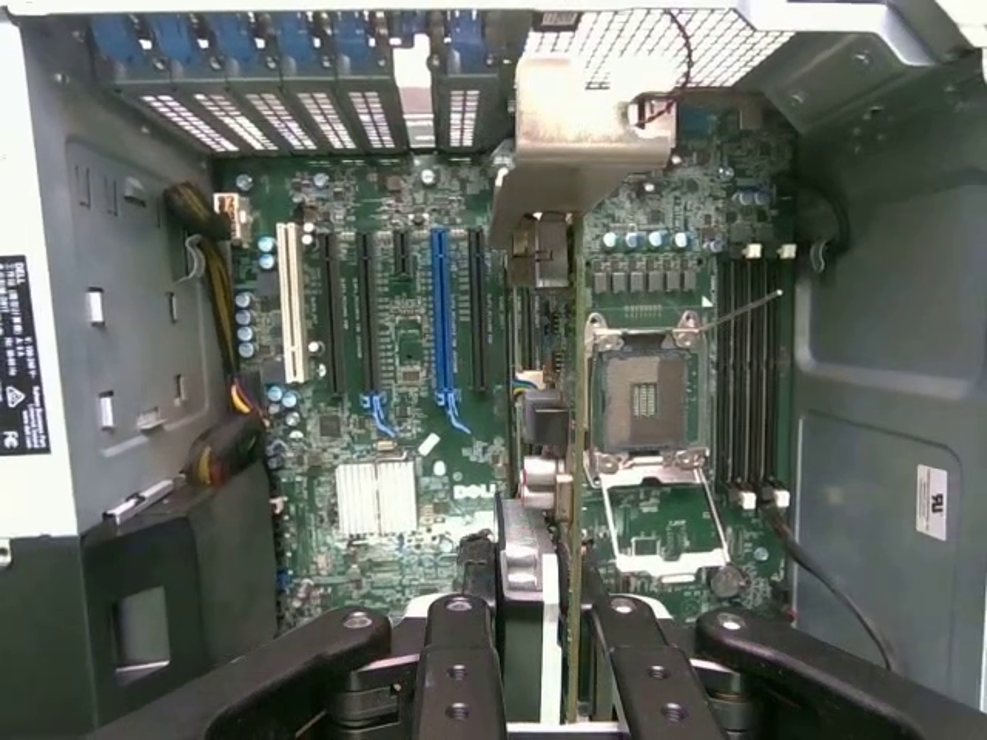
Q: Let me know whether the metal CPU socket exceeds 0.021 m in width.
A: Yep
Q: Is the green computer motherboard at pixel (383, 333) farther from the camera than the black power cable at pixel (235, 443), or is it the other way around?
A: The green computer motherboard
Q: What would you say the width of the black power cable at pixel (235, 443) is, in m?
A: 0.042 m
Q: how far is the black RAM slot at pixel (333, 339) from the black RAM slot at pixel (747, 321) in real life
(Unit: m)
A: 0.237 m
